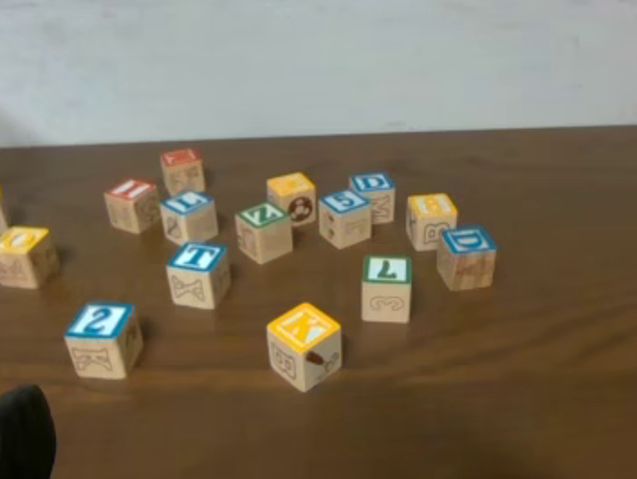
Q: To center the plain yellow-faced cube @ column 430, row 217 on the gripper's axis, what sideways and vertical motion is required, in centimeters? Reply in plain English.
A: Aligning the claw with the plain yellow-faced cube @ column 430, row 217 in gripper coordinates takes 6.0 cm right and 9.8 cm down.
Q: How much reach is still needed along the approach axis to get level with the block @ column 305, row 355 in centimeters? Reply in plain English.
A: Projected onto the approach axis, the distance from the fingertips to the block @ column 305, row 355 comes to 17.7 cm.
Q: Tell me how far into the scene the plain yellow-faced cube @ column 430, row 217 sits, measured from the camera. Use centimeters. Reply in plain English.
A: The distance from the camera to the plain yellow-faced cube @ column 430, row 217 comes out to 41.9 cm.
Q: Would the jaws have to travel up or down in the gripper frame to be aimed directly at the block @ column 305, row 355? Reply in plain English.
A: In gripper coordinates, pointing straight at the block @ column 305, row 355 requires the gripper to move down.
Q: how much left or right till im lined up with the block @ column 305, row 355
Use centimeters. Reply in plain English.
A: Laterally, the block @ column 305, row 355 lies away from the gripper tips by 2.0 cm left.
